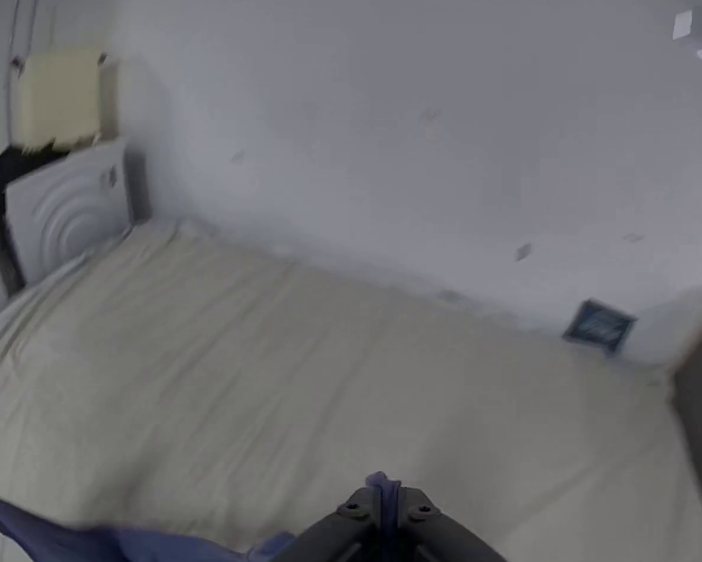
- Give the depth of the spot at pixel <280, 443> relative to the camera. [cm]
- The spot at pixel <280, 443> appears at a camera distance of 49.3 centimeters.
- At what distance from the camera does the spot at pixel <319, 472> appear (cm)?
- The estimated depth of the spot at pixel <319, 472> from the camera is 45.2 centimeters.
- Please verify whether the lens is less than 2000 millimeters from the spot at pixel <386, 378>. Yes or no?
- Yes
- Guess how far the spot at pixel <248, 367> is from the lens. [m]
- The camera is separated from the spot at pixel <248, 367> by 0.634 meters.
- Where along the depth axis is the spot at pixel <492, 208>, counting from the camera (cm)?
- Looking through the camera, the spot at pixel <492, 208> is about 84.0 centimeters away.
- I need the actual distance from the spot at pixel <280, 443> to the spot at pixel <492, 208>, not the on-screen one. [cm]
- As the crow flies, the spot at pixel <280, 443> to the spot at pixel <492, 208> is 75.3 centimeters.
